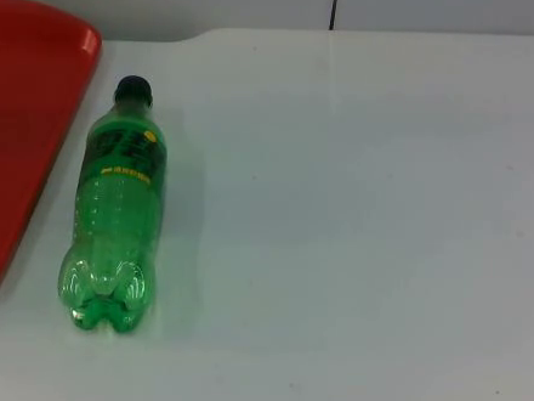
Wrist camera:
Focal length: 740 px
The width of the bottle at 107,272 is 60 mm.
